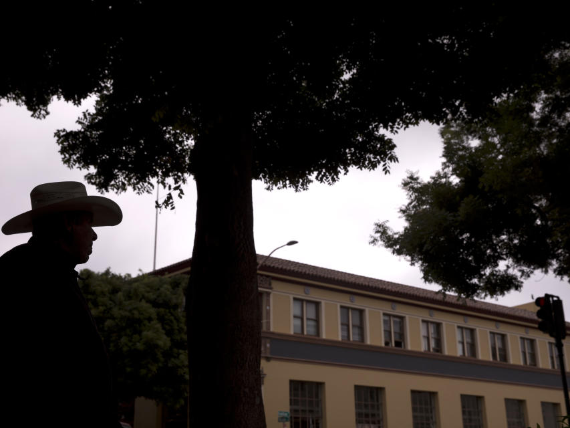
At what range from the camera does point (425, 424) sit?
32.7 metres

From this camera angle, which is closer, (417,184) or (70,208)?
(70,208)

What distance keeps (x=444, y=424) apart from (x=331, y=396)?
7.85 meters

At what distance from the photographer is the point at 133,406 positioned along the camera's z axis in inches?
1133

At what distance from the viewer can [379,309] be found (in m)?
33.1

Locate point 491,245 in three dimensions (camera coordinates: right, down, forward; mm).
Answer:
(5735, 882, 17456)

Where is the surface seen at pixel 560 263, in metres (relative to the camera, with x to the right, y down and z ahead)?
(7.40, 1.32, 16.88)

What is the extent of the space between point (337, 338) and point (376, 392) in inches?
145

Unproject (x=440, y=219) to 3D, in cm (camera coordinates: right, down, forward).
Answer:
(430, 14, 1736)

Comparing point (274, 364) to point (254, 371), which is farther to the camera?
point (274, 364)

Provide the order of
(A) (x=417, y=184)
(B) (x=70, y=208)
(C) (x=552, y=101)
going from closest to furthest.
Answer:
1. (B) (x=70, y=208)
2. (C) (x=552, y=101)
3. (A) (x=417, y=184)

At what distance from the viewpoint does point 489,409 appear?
36448mm

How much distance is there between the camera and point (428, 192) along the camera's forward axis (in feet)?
60.7

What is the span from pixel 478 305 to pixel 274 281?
52.3ft

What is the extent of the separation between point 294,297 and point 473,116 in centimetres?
1985

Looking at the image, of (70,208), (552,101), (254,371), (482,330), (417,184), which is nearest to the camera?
(70,208)

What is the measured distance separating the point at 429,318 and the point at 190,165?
26.6 m

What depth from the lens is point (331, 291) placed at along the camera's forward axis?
30965 millimetres

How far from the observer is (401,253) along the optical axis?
60.2ft

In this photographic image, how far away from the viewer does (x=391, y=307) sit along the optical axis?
3366 centimetres

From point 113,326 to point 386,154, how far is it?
1461 centimetres

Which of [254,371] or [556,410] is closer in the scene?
[254,371]

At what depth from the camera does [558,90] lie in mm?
14949
